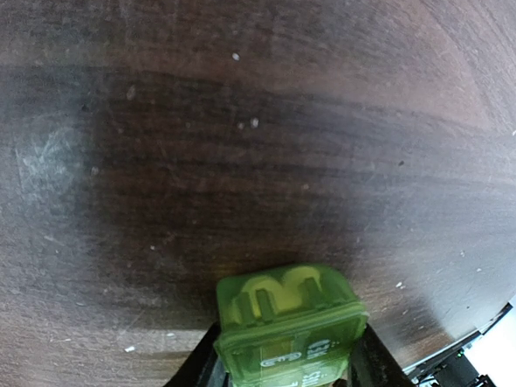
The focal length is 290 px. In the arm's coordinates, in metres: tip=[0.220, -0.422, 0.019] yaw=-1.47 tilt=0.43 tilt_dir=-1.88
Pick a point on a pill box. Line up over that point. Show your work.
Pill box: at (290, 317)
Where the gripper would land: (290, 338)
Error right in the picture ≈ -0.003 m
Error up in the picture ≈ 0.028 m
Picture right, in the arm's axes = (cos(yaw), sin(yaw)) = (cos(-1.47), sin(-1.47)) = (0.101, -0.995)
Picture up, in the arm's axes = (-sin(yaw), cos(yaw)) = (0.995, 0.101)
Move = error right × picture right + error up × picture up = -0.003 × (0.101, -0.995) + 0.028 × (0.995, 0.101) = (0.028, 0.006) m
Target = tip + move = (0.220, -0.422) + (0.028, 0.006) = (0.248, -0.416) m
Length of the move = √(0.028² + 0.006²) = 0.029 m
Lined up before moving (within 0.02 m)? 0.029 ≥ 0.02, so no
